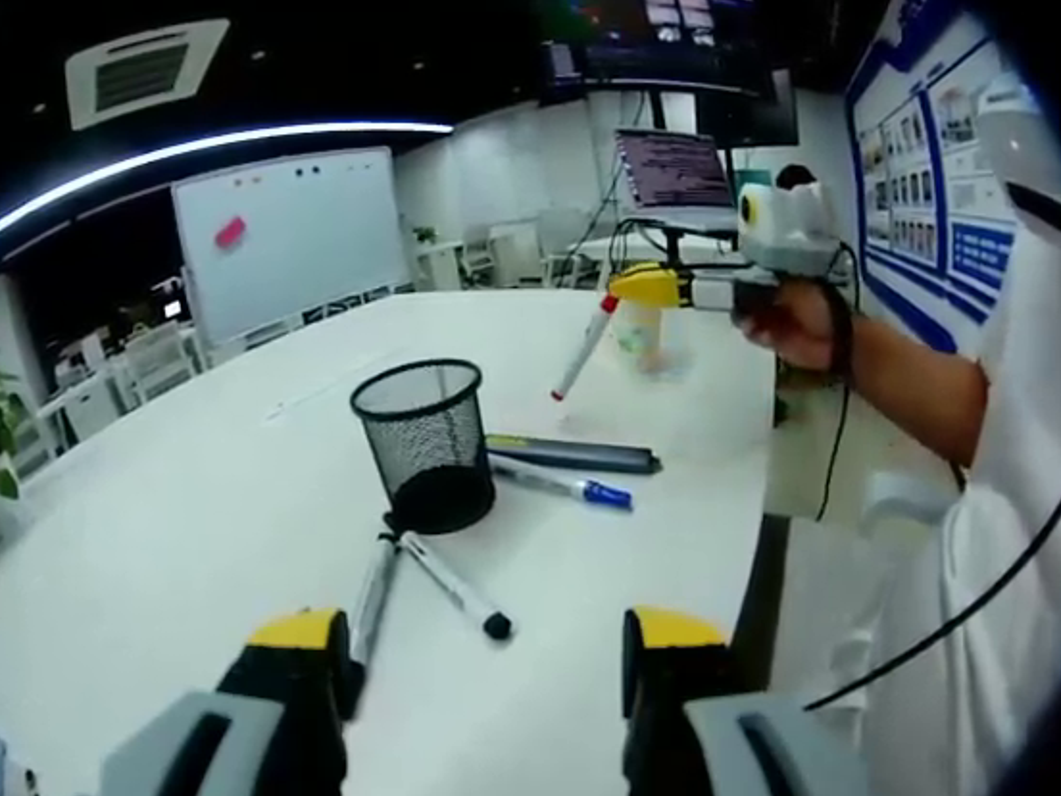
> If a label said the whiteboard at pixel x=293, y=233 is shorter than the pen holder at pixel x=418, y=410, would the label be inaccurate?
yes
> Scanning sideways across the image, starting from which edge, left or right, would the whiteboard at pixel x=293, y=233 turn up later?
right
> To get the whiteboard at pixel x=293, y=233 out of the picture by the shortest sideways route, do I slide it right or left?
left
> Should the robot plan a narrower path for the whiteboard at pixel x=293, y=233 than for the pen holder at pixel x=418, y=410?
no
